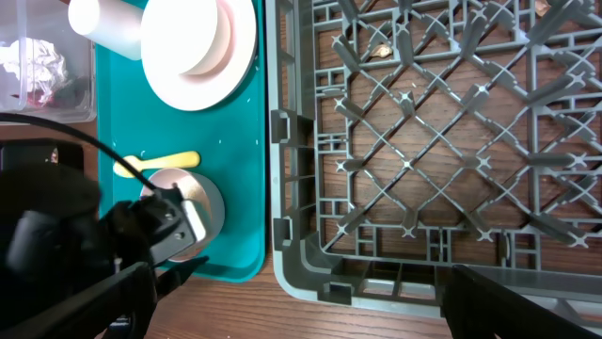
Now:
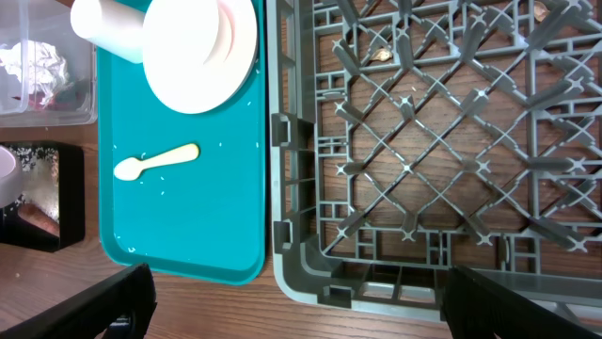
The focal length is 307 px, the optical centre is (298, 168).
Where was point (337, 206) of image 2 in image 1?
[337, 203]
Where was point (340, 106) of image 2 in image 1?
[340, 103]
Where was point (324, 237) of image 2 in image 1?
[325, 234]
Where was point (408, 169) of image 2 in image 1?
[408, 165]
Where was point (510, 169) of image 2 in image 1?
[510, 166]
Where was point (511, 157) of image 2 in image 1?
[511, 153]
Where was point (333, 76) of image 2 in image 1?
[333, 73]
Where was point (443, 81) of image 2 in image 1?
[443, 77]
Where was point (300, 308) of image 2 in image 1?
[300, 305]
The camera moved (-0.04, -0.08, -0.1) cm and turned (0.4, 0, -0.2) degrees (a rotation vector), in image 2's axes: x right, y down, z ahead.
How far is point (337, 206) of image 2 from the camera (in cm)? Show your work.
Match in image 1: (337, 203)
Lens distortion: small
With the camera's turn undone = (337, 203) rotated by (-0.4, 0, 0.2) degrees = (337, 205)
Parallax in y = 205 - 206 = -1 px, too small to triangulate
Depth ≈ 34.4 cm
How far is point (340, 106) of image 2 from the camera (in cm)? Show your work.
Match in image 1: (340, 103)
Lens distortion: small
With the camera's turn undone = (340, 103) rotated by (-0.4, 0, 0.2) degrees = (340, 105)
Parallax in y = 105 - 106 = -1 px, too small to triangulate
Depth ≈ 28.3 cm
